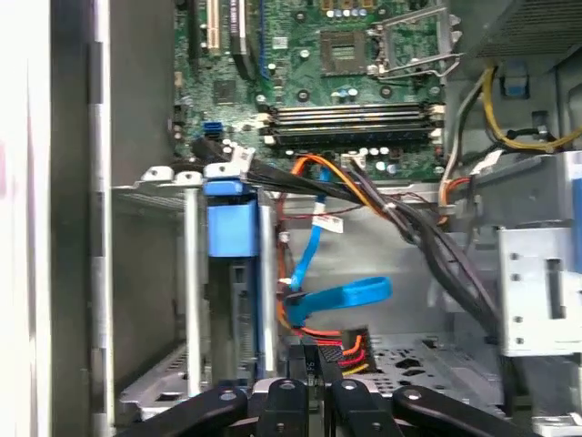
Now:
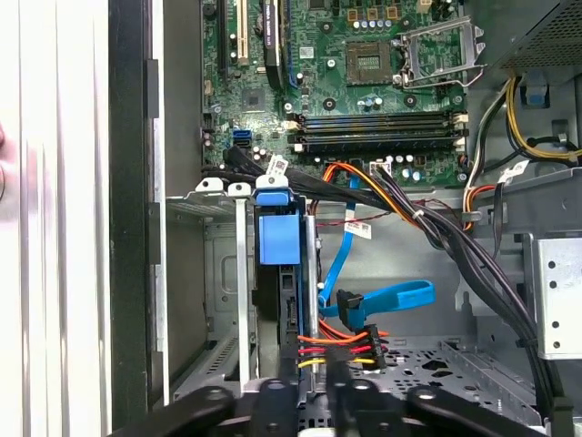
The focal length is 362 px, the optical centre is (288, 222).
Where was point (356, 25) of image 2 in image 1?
[329, 14]
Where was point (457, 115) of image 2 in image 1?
[433, 106]
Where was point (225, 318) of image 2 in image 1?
hidden
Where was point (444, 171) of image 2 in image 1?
[420, 164]
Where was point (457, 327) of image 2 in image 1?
[435, 324]
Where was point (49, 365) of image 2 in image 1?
[17, 364]
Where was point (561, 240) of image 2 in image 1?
[526, 231]
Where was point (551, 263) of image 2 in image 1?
[513, 255]
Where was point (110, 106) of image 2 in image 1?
[50, 90]
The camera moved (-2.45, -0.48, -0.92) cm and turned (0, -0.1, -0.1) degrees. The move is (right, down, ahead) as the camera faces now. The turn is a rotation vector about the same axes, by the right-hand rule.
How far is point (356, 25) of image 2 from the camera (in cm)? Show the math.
Same point in image 1: (329, 14)
Lens distortion: small
Without the rotation = (329, 14) rotated by (0, 0.1, 0.1) degrees = (330, 14)
Disparity in x = 330 - 356 = -26 px
Pixels from centre = 330 - 288 = 42 px
Depth = (focal length * move right - pixels from centre * move ahead) / disparity = (362 * (-2.45) - 42 * (-0.92)) / (-26) = (-886.9 - (-38.64)) / (-26) = -848.26 / (-26) = 32.6 cm
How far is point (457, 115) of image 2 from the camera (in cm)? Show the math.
Same point in image 1: (433, 106)
Lens distortion: small
Without the rotation = (433, 106) rotated by (0, 0.1, 0.1) degrees = (434, 106)
Disparity in x = 434 - 457 = -23 px
Pixels from centre = 434 - 288 = 146 px
Depth = (focal length * move right - pixels from centre * move ahead) / disparity = (362 * (-2.45) - 146 * (-0.92)) / (-23) = (-886.9 - (-134.32)) / (-23) = -752.58 / (-23) = 32.7 cm
